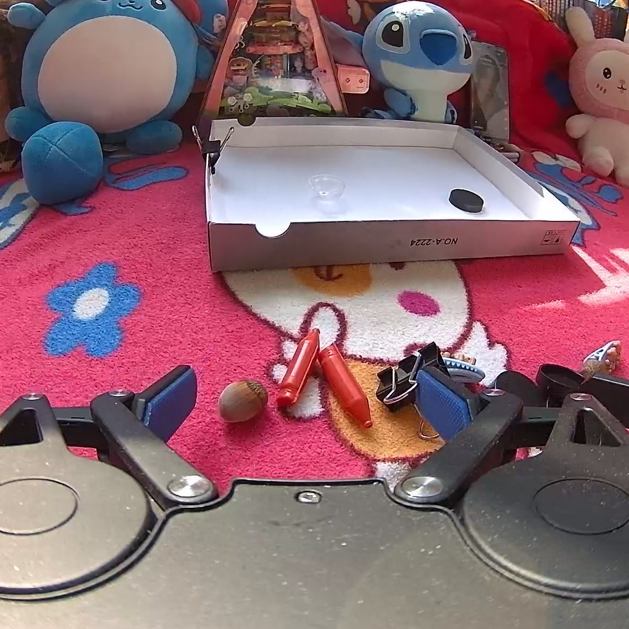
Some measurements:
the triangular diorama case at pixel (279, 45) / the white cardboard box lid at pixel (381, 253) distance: 11 in
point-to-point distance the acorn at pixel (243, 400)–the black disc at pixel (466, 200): 11 in
